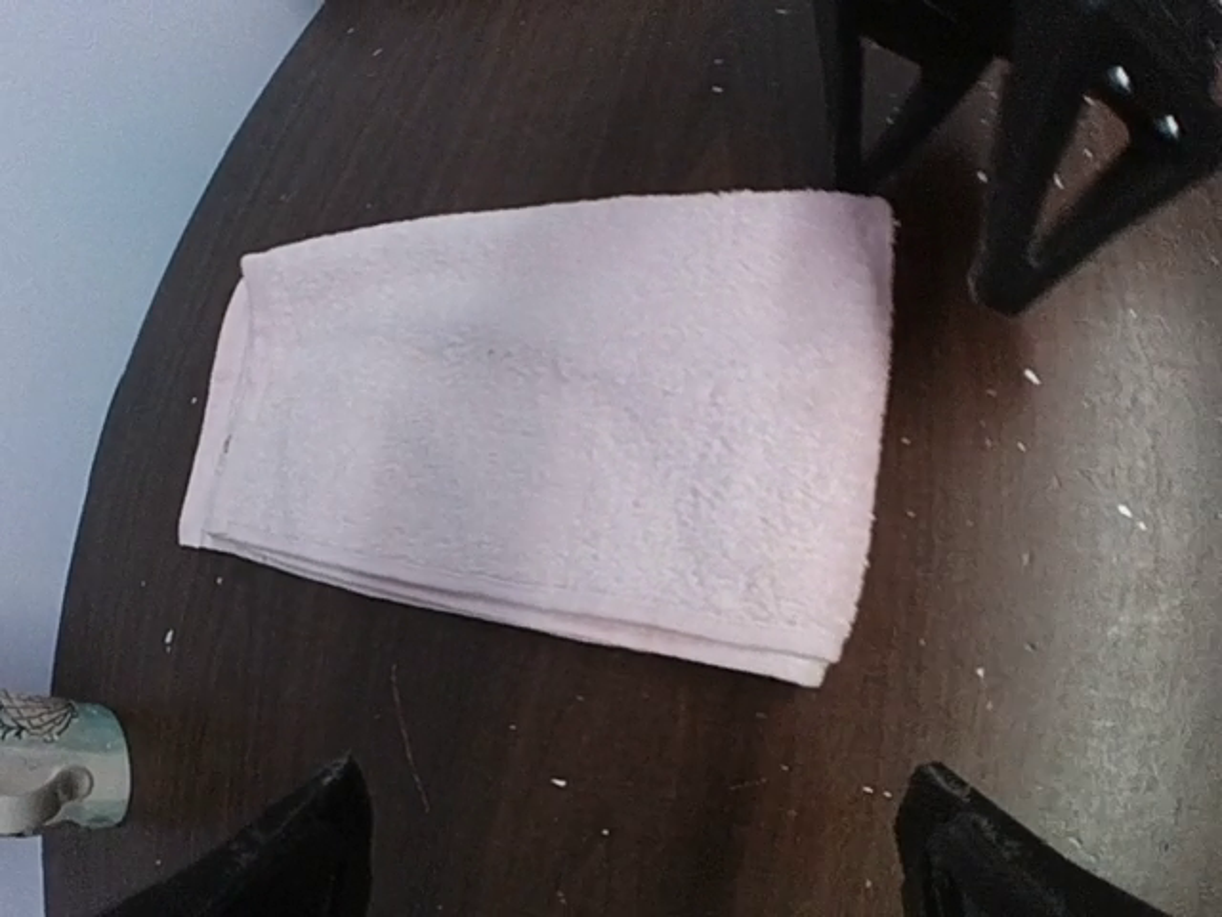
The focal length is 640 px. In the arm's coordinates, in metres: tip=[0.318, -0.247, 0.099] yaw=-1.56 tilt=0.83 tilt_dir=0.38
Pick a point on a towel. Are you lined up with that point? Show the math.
Towel: at (587, 419)
Going straight down, the gripper lands at: (747, 757)
Error right in the image ~ -0.043 m
Error up in the image ~ 0.103 m
Image right, in the arm's axes = (cos(yaw), sin(yaw)) = (cos(-1.56), sin(-1.56)) = (0.011, -1.000)
Image up, in the arm's axes = (-sin(yaw), cos(yaw)) = (1.000, 0.011)
Move = error right * image right + error up * image up = -0.043 * (0.011, -1.000) + 0.103 * (1.000, 0.011) = (0.103, 0.044) m
Goal = tip + move = (0.318, -0.247) + (0.103, 0.044) = (0.421, -0.203) m
Length of the move = sqrt(0.103**2 + 0.044**2) = 0.112 m
Lined up (within 0.02 m)? 0.112 >= 0.02, so no
